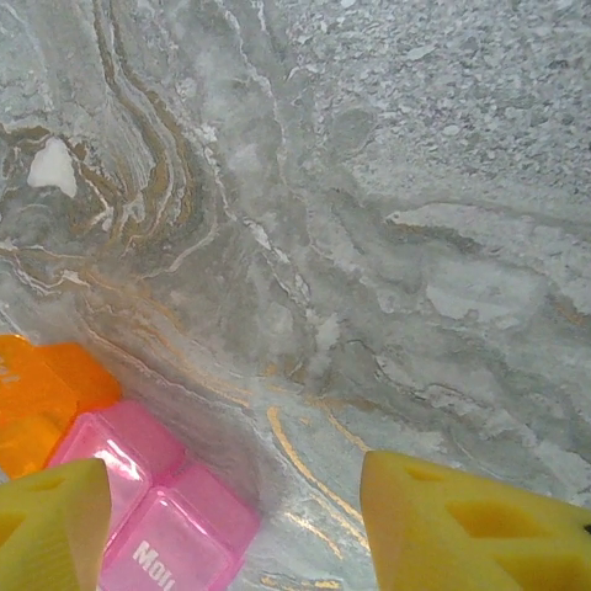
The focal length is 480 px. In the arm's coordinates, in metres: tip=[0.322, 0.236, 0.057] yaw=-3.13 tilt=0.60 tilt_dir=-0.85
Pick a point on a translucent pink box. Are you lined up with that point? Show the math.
Translucent pink box: at (182, 532)
Where the gripper would land if lowered straight down: (295, 424)
Gap right in the picture: about -0.023 m
Gap up in the picture: about -0.025 m
Picture right, in the arm's axes = (cos(yaw), sin(yaw)) = (cos(-3.13), sin(-3.13)) = (-1.000, -0.012)
Picture up, in the arm's axes = (-sin(yaw), cos(yaw)) = (0.012, -1.000)
Move = gap right * picture right + gap up * picture up = -0.023 * (-1.000, -0.012) + (-0.025) * (0.012, -1.000) = (0.023, 0.025) m
New position = tip + move = (0.322, 0.236) + (0.023, 0.025) = (0.345, 0.261) m
Distance to move = sqrt(0.023^2 + 0.025^2) = 0.034 m
Lined up (within 0.02 m)? 0.034 >= 0.02, so no
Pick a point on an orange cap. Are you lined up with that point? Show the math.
Orange cap: at (15, 390)
Where the gripper would land if lowered straight down: (295, 424)
Gap right in the picture: about -0.056 m
Gap up in the picture: about 0.013 m
Picture right, in the arm's axes = (cos(yaw), sin(yaw)) = (cos(-3.13), sin(-3.13)) = (-1.000, -0.012)
Picture up, in the arm's axes = (-sin(yaw), cos(yaw)) = (0.012, -1.000)
Move = gap right * picture right + gap up * picture up = -0.056 * (-1.000, -0.012) + 0.013 * (0.012, -1.000) = (0.056, -0.012) m
New position = tip + move = (0.322, 0.236) + (0.056, -0.012) = (0.378, 0.224) m
Distance to move = sqrt(0.056^2 + (-0.012)^2) = 0.057 m
Lined up (within 0.02 m)? 0.057 >= 0.02, so no
